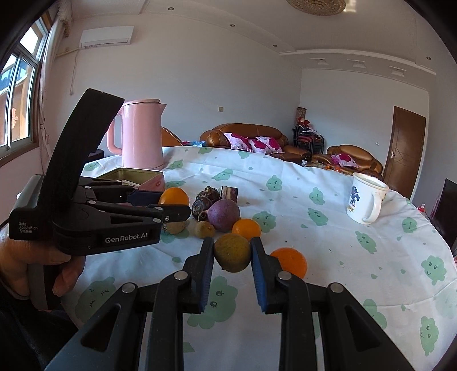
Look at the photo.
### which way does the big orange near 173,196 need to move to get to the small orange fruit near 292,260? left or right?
right

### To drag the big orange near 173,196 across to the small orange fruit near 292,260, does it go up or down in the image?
down

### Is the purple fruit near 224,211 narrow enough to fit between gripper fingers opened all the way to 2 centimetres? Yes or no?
no

